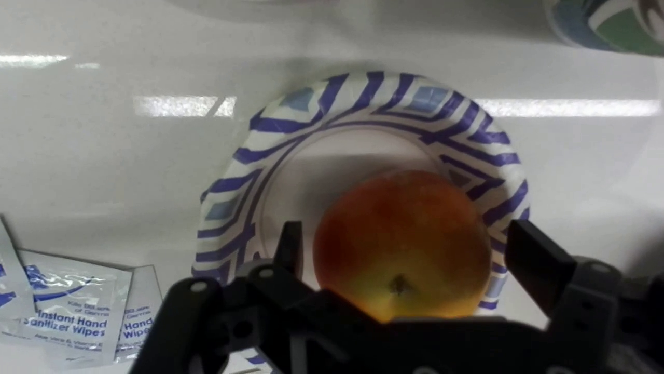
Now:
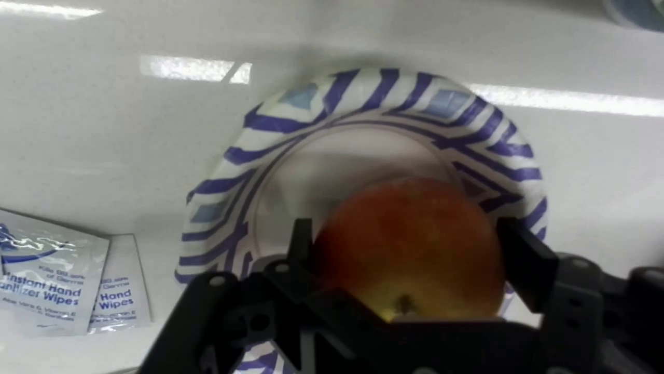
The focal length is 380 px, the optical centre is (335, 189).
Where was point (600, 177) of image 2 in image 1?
[577, 173]
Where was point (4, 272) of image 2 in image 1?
[36, 310]
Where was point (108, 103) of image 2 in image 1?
[125, 147]
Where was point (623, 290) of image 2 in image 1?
on the gripper
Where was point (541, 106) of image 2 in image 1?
[514, 115]
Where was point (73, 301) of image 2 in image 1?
[100, 332]
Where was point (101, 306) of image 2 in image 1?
[126, 335]
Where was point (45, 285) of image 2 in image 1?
[74, 319]
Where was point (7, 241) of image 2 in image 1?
[38, 280]
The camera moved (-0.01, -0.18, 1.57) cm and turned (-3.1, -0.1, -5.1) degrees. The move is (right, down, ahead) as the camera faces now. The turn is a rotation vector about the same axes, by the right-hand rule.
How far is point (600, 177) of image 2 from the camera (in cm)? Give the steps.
Same point in image 1: (577, 173)
Lens distortion: small
With the camera's turn undone = (577, 173) rotated by (3.1, 0.1, 5.1) degrees = (580, 174)
Shift in x = 580 - 600 = -20 px
Pixels from centre = 580 - 335 = 245 px
Depth = (focal length * move right - pixels from centre * move ahead) / shift = (380 * (-0.01) - 245 * 1.57) / (-20) = (-3.8 - 384.65) / (-20) = -388.45 / (-20) = 19.4 cm
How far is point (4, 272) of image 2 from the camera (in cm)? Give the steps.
Same point in image 1: (36, 310)
Lens distortion: small
With the camera's turn undone = (36, 310) rotated by (3.1, 0.1, 5.1) degrees = (33, 261)
Shift in x = 33 - 4 = 29 px
Pixels from centre = 33 - 335 = -302 px
Depth = (focal length * move right - pixels from centre * move ahead) / shift = (380 * (-0.01) - (-302) * 1.57) / 29 = (-3.8 - (-474.14)) / 29 = 470.34 / 29 = 16.2 cm
